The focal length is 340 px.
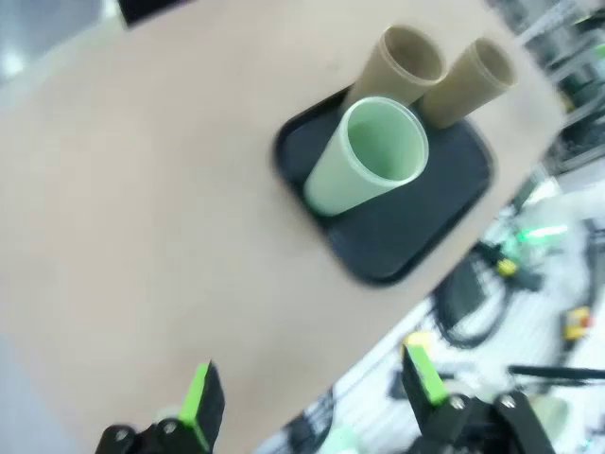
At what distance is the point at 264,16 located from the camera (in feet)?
1.54

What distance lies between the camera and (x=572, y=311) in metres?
0.77

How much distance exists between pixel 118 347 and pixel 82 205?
0.18 m

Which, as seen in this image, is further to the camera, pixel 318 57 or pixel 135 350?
pixel 318 57

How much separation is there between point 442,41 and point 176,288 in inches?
25.18

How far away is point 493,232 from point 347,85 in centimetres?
48.8

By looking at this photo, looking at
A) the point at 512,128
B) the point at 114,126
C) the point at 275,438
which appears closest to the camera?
the point at 114,126

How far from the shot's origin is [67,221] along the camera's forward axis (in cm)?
35.4

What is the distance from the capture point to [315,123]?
0.46 m

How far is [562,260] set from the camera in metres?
0.69

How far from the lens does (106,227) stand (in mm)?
368

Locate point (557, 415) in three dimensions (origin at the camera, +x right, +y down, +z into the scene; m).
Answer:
(0.426, 0.311, 0.389)

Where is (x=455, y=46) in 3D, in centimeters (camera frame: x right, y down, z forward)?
(31.0, -36.6, 57.1)

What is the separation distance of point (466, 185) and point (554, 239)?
15.67 inches

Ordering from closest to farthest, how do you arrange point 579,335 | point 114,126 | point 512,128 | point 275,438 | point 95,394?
point 95,394
point 114,126
point 275,438
point 512,128
point 579,335

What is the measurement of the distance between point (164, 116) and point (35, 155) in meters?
0.19

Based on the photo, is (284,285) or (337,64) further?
(337,64)

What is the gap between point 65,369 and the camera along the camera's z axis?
0.32 m

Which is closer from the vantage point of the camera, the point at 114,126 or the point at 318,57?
the point at 114,126

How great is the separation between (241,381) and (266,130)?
32.1 centimetres

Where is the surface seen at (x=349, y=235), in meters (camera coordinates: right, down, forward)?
(0.063, 0.008, 0.445)

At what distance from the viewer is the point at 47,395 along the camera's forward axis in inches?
12.01

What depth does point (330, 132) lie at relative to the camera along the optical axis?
0.46 metres
